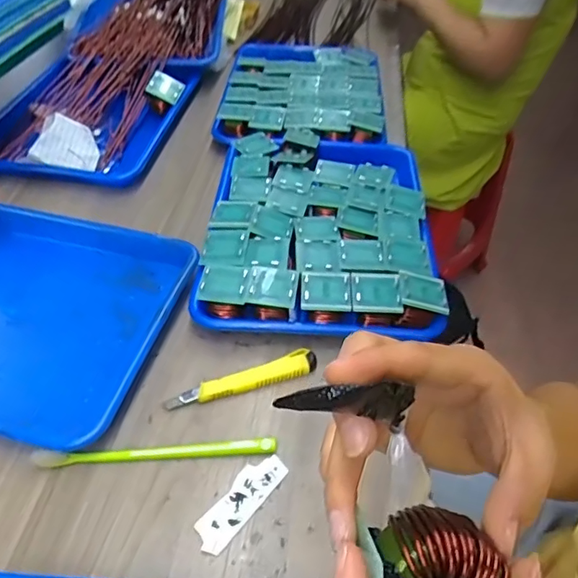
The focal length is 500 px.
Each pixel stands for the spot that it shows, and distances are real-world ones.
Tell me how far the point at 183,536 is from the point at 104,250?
33.1 cm

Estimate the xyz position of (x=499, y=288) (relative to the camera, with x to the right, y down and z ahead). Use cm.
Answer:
(70.3, -0.1, 167.0)

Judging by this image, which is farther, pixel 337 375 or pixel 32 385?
pixel 32 385

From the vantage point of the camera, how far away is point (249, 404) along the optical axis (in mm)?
446

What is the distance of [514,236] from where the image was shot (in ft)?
5.537

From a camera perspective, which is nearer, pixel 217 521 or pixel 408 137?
pixel 217 521

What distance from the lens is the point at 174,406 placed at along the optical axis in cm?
43.6

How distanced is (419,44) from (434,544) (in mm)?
1348

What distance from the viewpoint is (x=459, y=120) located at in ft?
3.820

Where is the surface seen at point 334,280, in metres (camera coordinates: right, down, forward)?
(0.044, -0.008, 0.483)

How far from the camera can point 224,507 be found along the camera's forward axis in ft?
1.241

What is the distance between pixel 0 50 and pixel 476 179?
100.2cm

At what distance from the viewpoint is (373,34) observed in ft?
3.940

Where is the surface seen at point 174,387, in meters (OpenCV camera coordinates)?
(-0.104, 0.089, 0.450)

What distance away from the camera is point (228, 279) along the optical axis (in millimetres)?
481

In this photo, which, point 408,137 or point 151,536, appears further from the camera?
point 408,137

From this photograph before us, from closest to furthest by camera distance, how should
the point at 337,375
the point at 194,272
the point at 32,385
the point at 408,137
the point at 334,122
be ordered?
the point at 337,375, the point at 32,385, the point at 194,272, the point at 334,122, the point at 408,137

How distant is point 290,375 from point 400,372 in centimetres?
29.4

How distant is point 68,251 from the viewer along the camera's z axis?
0.572 metres

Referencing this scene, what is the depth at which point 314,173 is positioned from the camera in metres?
0.615

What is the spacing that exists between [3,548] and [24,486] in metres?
0.045

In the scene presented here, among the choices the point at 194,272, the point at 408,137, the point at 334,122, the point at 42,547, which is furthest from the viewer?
the point at 408,137

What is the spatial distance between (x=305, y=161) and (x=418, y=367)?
19.30 inches
